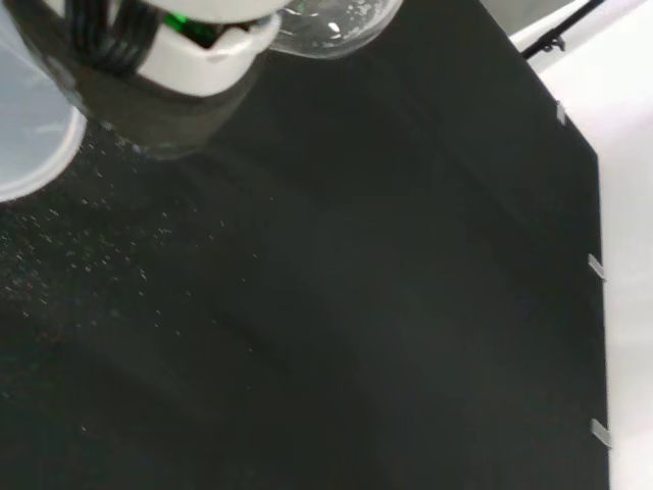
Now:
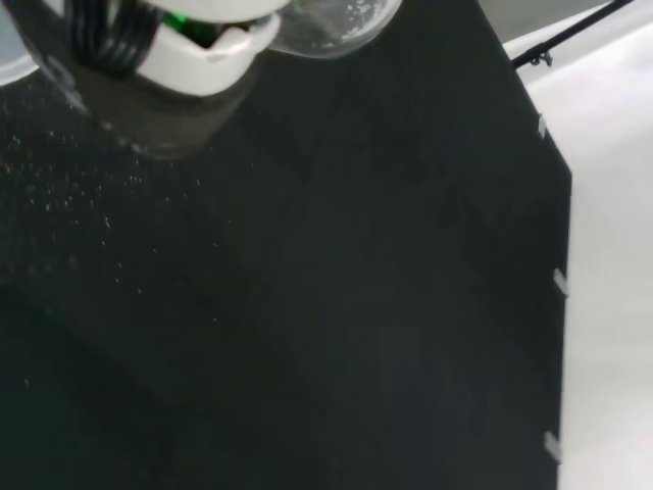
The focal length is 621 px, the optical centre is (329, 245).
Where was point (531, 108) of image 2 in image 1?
[546, 96]
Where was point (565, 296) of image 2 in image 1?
[603, 280]
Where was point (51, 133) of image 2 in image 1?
[84, 201]
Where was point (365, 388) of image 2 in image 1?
[404, 398]
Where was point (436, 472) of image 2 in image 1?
[484, 471]
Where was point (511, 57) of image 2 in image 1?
[521, 48]
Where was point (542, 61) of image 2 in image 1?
[555, 47]
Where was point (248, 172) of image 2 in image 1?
[268, 206]
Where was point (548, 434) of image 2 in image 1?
[595, 421]
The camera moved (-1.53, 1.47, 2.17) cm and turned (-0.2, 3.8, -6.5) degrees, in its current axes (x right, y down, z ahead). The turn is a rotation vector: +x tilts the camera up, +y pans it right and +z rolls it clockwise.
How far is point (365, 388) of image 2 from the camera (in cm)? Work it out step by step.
Match in image 1: (404, 398)
Lens distortion: small
Corrected for the turn = (404, 398) rotated by (0.2, -3.8, 6.5) degrees = (345, 400)
Shift in x = 345 − 365 = -20 px
Pixels from centre = 345 − 329 = 16 px
Depth = (focal length × move right − pixels from centre × move ahead) / shift = (621 × (-1.53) − 16 × 2.17) / (-20) = (-950.13 − 34.72) / (-20) = -984.85 / (-20) = 49.2 cm
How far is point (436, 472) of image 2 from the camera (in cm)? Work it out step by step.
Match in image 1: (484, 471)
Lens distortion: small
Corrected for the turn = (484, 471) rotated by (0.2, -3.8, 6.5) degrees = (415, 479)
Shift in x = 415 − 436 = -21 px
Pixels from centre = 415 − 329 = 86 px
Depth = (focal length × move right − pixels from centre × move ahead) / shift = (621 × (-1.53) − 86 × 2.17) / (-21) = (-950.13 − 186.62) / (-21) = -1136.75 / (-21) = 54.1 cm
